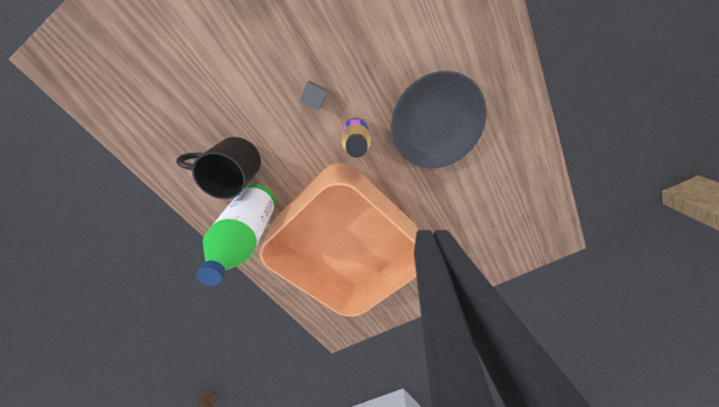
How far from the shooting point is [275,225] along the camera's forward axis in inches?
18.81

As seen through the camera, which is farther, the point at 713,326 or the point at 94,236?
the point at 713,326

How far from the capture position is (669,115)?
1087 mm

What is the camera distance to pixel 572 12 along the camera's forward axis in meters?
0.912

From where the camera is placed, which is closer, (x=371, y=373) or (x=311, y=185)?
(x=311, y=185)

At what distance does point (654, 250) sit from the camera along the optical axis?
1422mm

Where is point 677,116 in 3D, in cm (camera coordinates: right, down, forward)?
(127.2, -34.7, 109.0)

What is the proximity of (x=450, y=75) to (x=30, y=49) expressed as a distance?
60.1 cm

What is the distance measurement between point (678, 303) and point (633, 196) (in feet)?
3.180

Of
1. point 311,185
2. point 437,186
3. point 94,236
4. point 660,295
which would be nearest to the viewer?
point 311,185

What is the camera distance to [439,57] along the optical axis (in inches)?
16.06

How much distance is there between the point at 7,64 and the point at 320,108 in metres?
1.288

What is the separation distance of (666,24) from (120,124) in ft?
5.237

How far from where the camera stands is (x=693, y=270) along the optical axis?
1497 mm

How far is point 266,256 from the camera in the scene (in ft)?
1.601

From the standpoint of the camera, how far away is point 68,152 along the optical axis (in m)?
1.084

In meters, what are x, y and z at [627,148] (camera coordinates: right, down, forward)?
(1.130, -0.230, 1.149)
